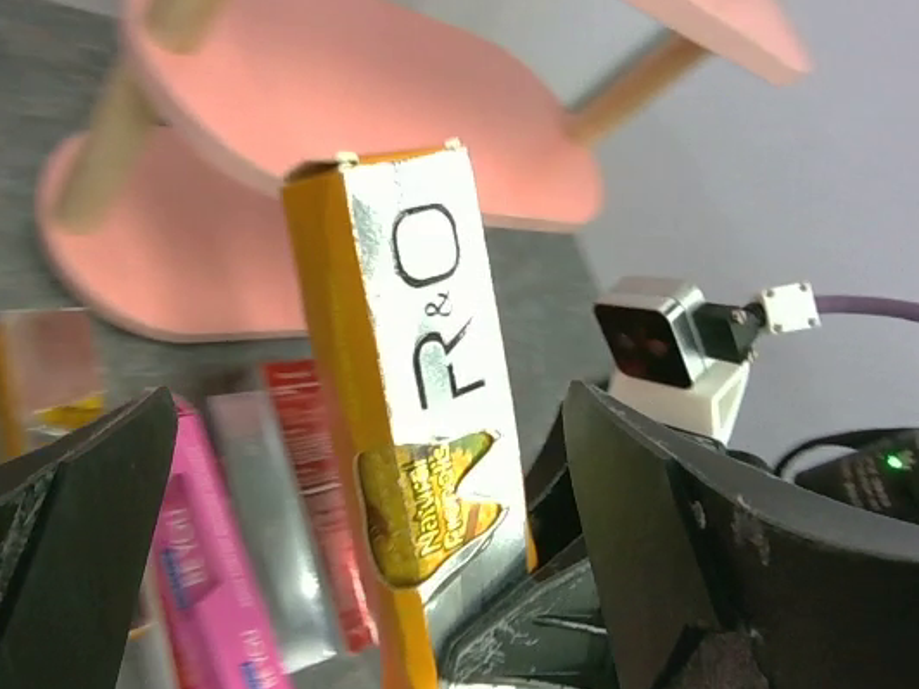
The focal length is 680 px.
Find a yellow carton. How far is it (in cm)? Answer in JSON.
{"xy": [387, 232], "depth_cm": 19.5}
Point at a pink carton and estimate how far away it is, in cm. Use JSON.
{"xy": [215, 606], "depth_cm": 33.7}
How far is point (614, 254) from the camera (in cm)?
91.6
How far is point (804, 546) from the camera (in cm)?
6.7
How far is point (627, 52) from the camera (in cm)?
88.3
